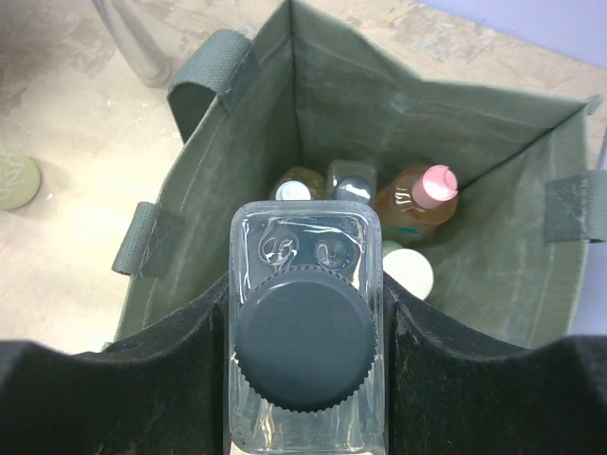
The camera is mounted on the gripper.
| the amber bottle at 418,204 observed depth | 32.9 centimeters |
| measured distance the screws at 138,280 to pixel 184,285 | Not visible |
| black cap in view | Yes |
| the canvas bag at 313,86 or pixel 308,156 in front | The canvas bag at 313,86 |
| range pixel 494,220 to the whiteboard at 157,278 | Can't see any whiteboard |
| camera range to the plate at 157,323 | Not visible |
